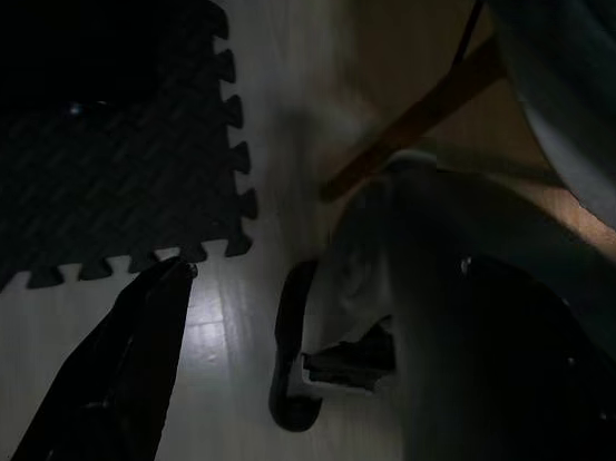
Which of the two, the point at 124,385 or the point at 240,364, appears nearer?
the point at 124,385

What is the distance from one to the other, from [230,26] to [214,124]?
0.421 ft

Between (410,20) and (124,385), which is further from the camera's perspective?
(410,20)

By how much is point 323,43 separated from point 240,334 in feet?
1.285

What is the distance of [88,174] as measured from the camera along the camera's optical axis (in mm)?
539

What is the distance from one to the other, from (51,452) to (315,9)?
0.620m

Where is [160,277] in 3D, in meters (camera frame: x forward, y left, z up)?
(0.093, 0.030, -0.010)

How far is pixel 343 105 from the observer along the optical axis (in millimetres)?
596

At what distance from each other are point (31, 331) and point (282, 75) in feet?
1.463

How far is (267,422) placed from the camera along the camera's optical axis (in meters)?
0.589

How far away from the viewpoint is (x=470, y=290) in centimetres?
10.7

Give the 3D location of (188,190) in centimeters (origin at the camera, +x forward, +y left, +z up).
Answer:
(55.5, 14.6, 4.9)

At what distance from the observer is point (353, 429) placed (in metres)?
0.601

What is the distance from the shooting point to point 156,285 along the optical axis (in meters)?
0.090

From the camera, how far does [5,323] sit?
54.5 centimetres

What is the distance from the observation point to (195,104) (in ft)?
1.818

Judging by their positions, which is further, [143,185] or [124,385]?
[143,185]

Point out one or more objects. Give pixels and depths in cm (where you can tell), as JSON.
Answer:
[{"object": "dark foam mat", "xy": [82, 172], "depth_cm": 53.9}, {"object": "wooden chair leg", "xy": [417, 119]}]
